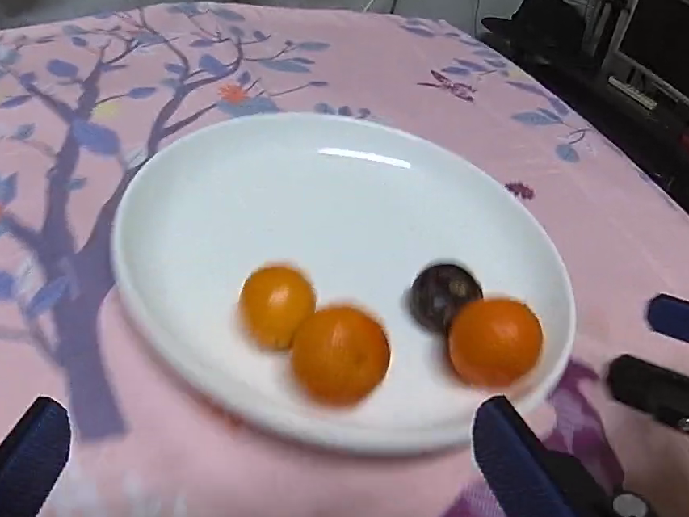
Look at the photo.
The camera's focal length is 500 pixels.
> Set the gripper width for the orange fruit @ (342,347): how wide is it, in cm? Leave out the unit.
4
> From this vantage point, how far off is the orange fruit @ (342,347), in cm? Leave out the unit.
19
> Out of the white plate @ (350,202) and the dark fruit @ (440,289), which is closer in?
dark fruit
